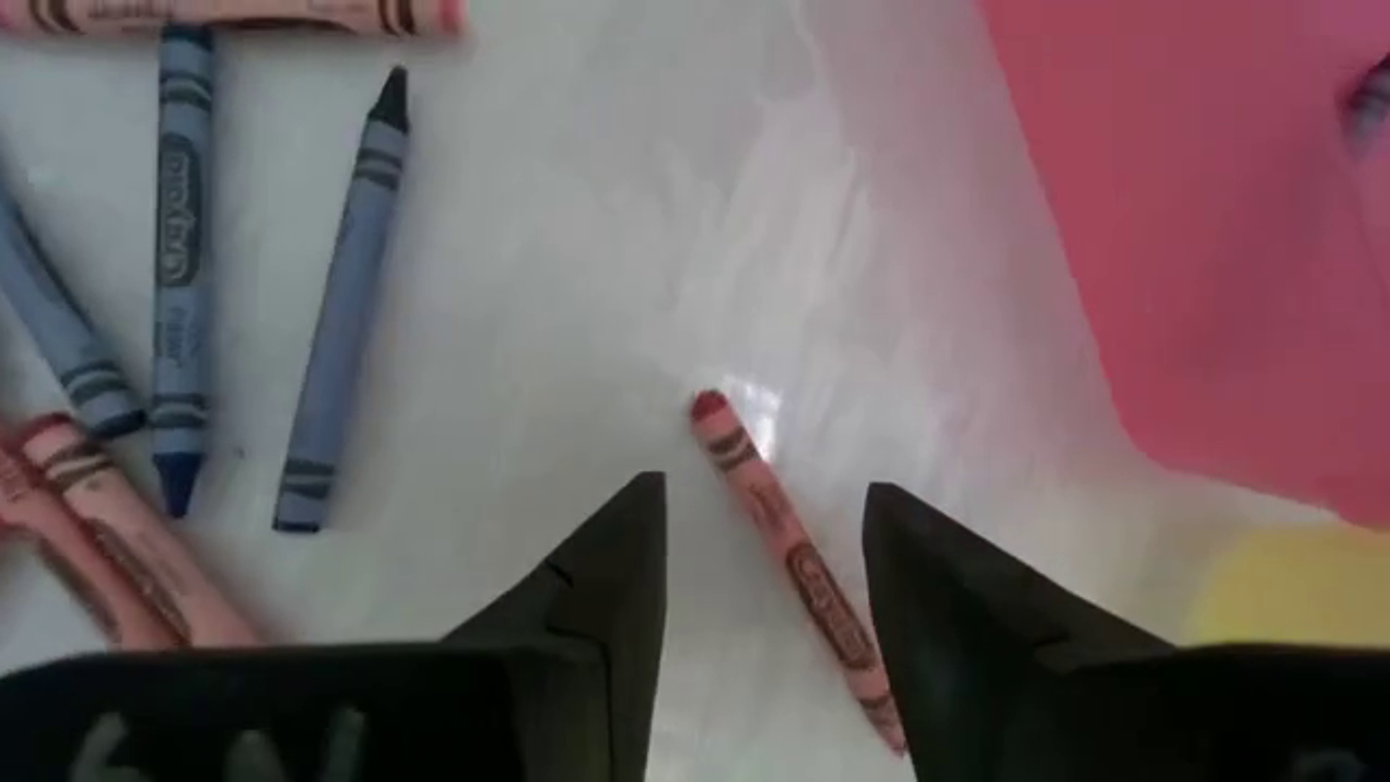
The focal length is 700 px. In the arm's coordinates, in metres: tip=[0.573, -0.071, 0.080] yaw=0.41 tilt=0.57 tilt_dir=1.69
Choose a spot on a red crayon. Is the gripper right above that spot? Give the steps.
Red crayon: at (728, 444)
Spot straight below the gripper: (718, 515)
Offset right in the picture ≈ 0.001 m
Offset up in the picture ≈ 0.015 m
Picture right, in the arm's axes = (cos(yaw), sin(yaw)) = (cos(0.41), sin(0.41)) = (0.917, 0.399)
Picture up, in the arm's axes = (-sin(yaw), cos(yaw)) = (-0.399, 0.917)
Move = offset right × picture right + offset up × picture up = 0.001 × (0.917, 0.399) + 0.015 × (-0.399, 0.917) = (-0.005, 0.014) m
Target = tip + move = (0.573, -0.071) + (-0.005, 0.014) = (0.568, -0.057) m
Length of the move = √((-0.005)² + 0.014²) = 0.015 m
Lined up (within 0.02 m)? 0.015 < 0.02, so yes
